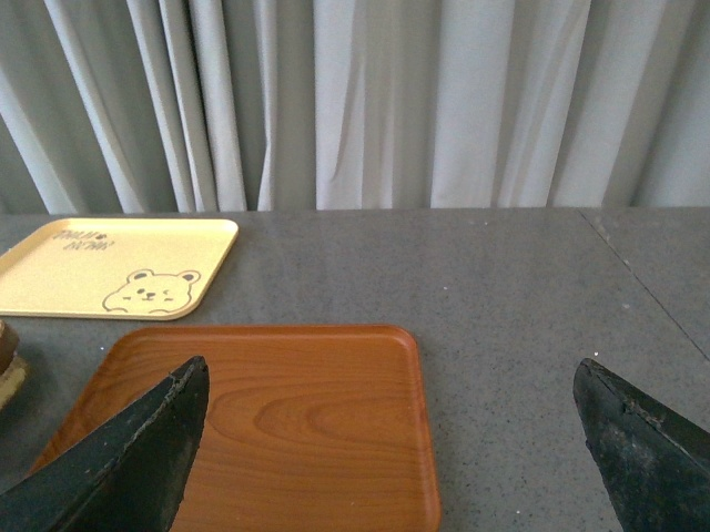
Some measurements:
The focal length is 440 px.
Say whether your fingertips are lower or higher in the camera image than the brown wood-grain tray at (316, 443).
higher

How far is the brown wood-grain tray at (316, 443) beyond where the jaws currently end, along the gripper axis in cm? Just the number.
16.1

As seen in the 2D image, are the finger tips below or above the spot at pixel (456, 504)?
above

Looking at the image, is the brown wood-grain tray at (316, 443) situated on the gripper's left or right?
left

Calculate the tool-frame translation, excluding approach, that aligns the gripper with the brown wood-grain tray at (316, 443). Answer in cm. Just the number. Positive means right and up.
(-4.0, -22.8)

